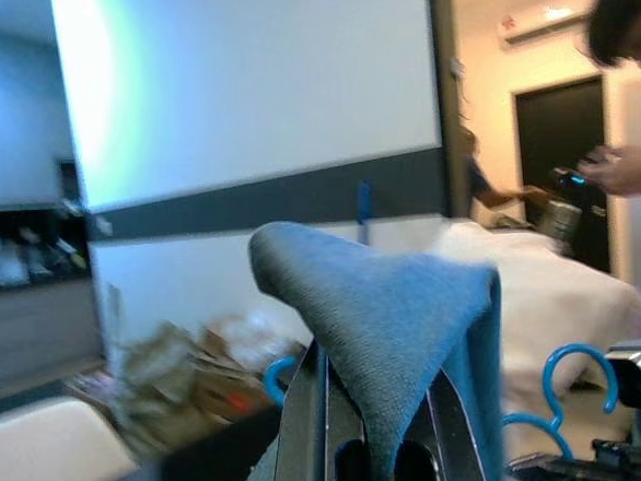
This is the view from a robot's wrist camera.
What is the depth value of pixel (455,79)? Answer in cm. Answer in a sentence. The range from the camera to pixel (455,79) is 106.0 cm.
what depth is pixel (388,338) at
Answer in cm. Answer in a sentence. In camera coordinates, pixel (388,338) has a depth of 7.6 cm.
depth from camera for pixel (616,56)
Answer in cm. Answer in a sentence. Pixel (616,56) is at a depth of 83.5 cm.
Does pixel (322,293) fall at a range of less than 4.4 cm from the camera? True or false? false
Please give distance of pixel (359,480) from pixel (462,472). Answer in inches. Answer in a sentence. The direct distance between pixel (359,480) and pixel (462,472) works out to 0.6 in.
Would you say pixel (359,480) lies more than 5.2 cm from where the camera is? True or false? true
